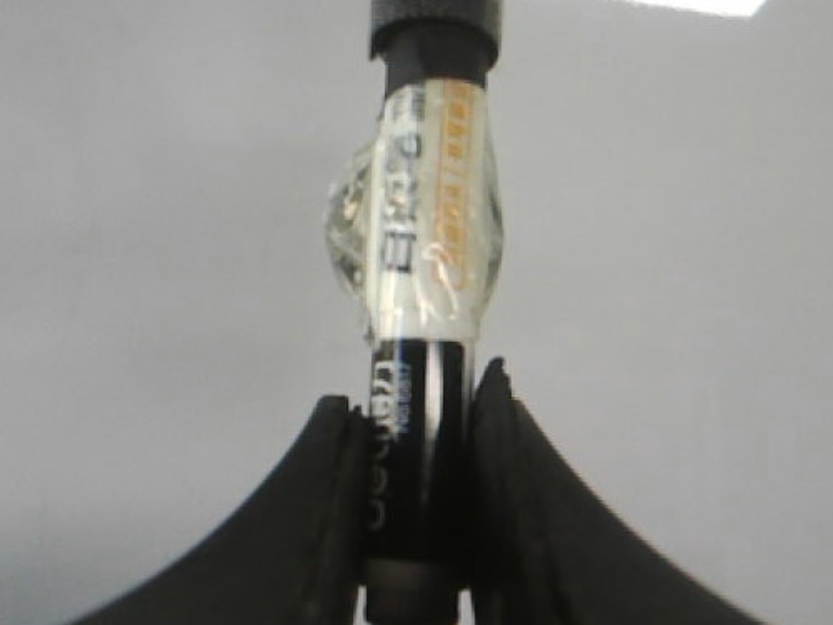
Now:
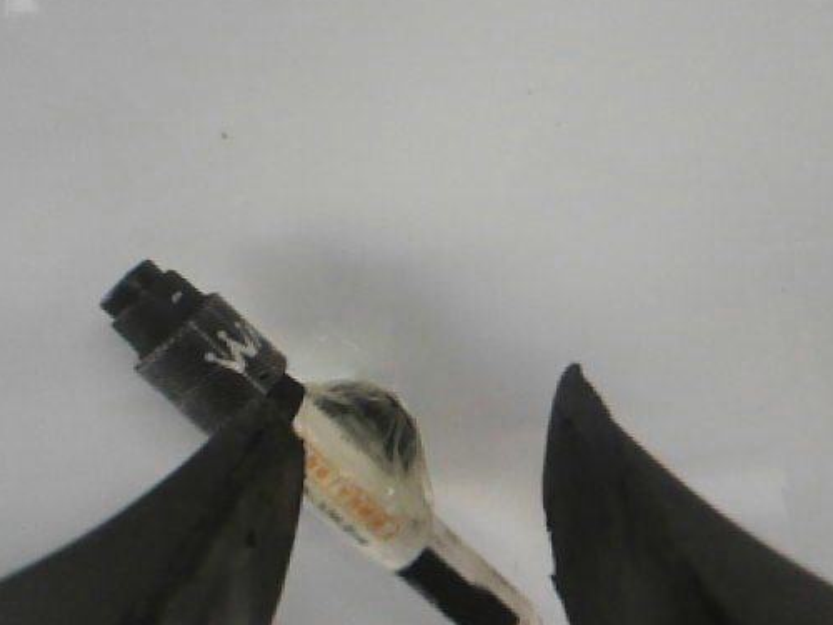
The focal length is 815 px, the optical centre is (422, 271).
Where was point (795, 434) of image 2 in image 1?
[724, 359]
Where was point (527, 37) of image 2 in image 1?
[617, 8]
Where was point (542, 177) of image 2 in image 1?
[599, 113]
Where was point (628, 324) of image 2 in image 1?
[629, 242]
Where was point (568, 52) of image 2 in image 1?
[643, 27]
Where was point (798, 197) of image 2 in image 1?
[770, 177]
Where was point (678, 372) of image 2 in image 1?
[654, 289]
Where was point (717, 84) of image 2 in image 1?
[736, 79]
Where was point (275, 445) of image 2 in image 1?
on the gripper
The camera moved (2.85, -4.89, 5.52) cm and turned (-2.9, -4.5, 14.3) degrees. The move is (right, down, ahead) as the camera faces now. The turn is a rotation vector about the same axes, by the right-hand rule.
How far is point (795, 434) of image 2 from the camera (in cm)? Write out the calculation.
In image 1: (724, 359)
Lens distortion: small
Corrected for the turn = (724, 359) rotated by (2.9, 4.5, -14.3) degrees = (806, 232)
Shift in y = 232 - 434 = -202 px
Pixels from centre = 232 - 271 = -39 px
Depth = (focal length * move down - pixels from centre * move ahead) / shift = (815 * (-4.89) - (-39) * 5.52) / (-202) = (-3985.35 - (-215.28)) / (-202) = -3770.07 / (-202) = 18.7 cm
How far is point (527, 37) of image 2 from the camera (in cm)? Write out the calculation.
In image 1: (617, 8)
Lens distortion: small
Corrected for the turn = (617, 8) rotated by (2.9, 4.5, -14.3) degrees = (610, -94)
Shift in y = -94 - 37 = -131 px
Pixels from centre = -94 - 271 = -365 px
Depth = (focal length * move down - pixels from centre * move ahead) / shift = (815 * (-4.89) - (-365) * 5.52) / (-131) = (-3985.35 - (-2014.8)) / (-131) = -1970.55 / (-131) = 15.0 cm
